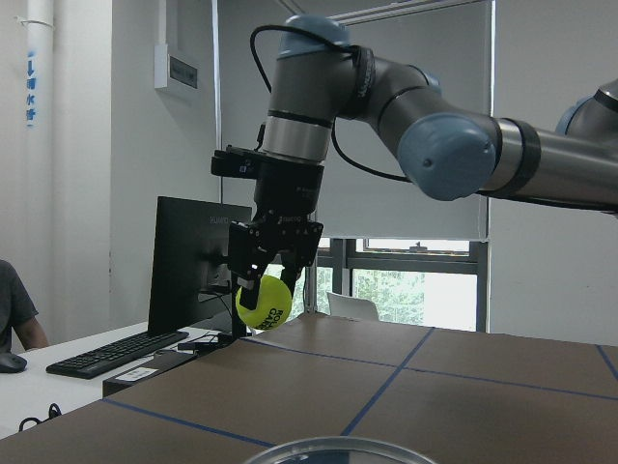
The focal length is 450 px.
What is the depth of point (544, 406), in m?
0.73
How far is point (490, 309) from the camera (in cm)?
233.3
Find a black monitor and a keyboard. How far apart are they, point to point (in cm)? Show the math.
Black monitor: at (191, 279), depth ≈ 112.4 cm
Keyboard: at (89, 364), depth ≈ 114.9 cm
Gap across the image ≈ 34.9 cm
Depth gap = 114.9 - 112.4 = 2.5 cm
Total distance = √(gap across the image² + depth gap²) = √(34.9² + 2.5²) = 35.0 cm
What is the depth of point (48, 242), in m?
2.30
